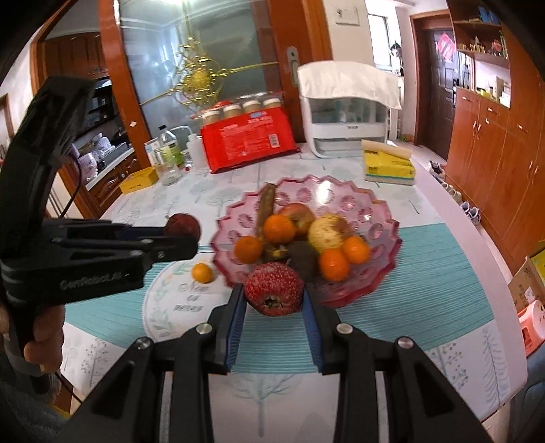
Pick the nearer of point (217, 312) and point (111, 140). Point (217, 312)
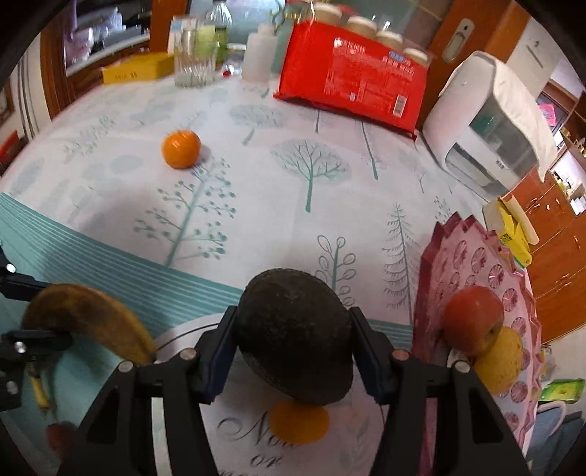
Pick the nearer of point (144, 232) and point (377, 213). Point (144, 232)
